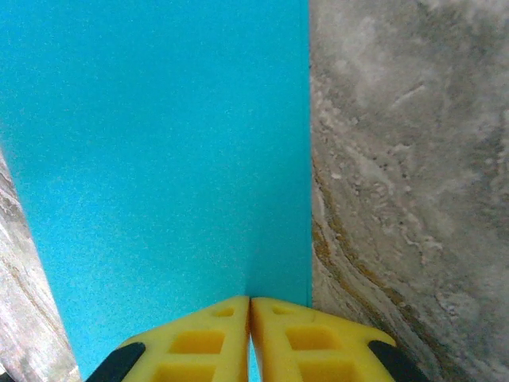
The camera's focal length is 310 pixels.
lateral offset of the blue paper located at (154, 115) from the gripper fingers? (Unit: millimetres)
27 millimetres to the left

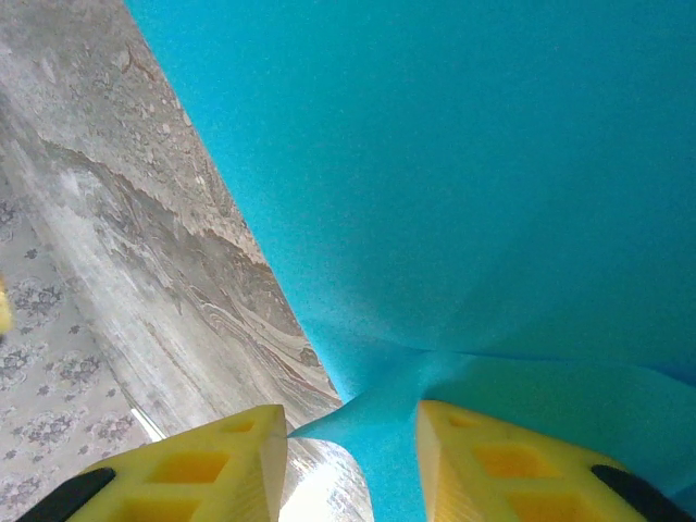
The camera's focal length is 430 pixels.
lateral offset of the blue paper located at (458, 176) from the gripper fingers? (Unit: millimetres)
15 millimetres to the right

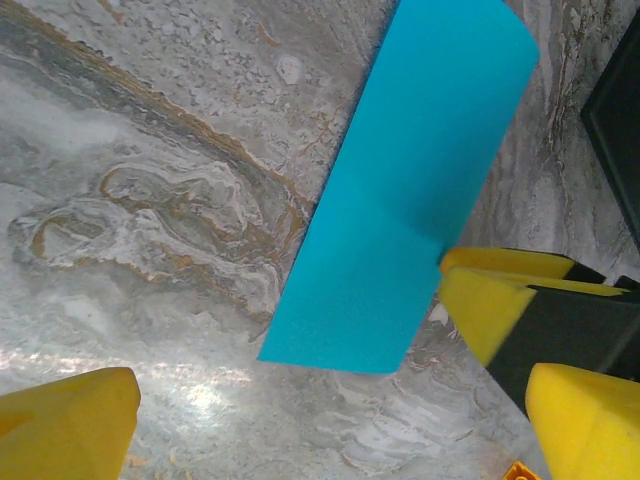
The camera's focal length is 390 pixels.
lateral offset of the blue paper located at (456, 60) from the gripper fingers? (Unit: millimetres)
61 millimetres to the right

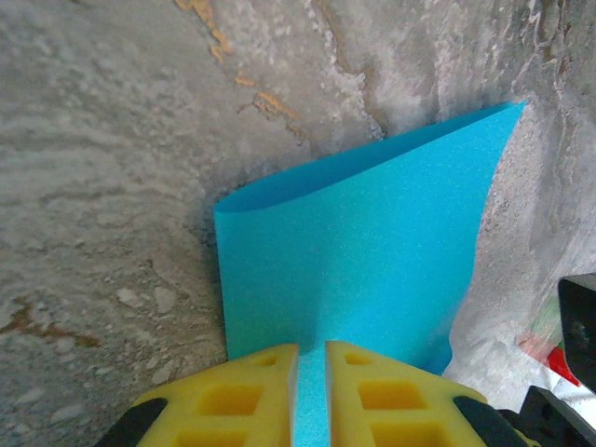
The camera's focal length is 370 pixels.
lateral offset of the blue paper located at (348, 246) from the gripper fingers? (Unit: millimetres)
9 millimetres to the right

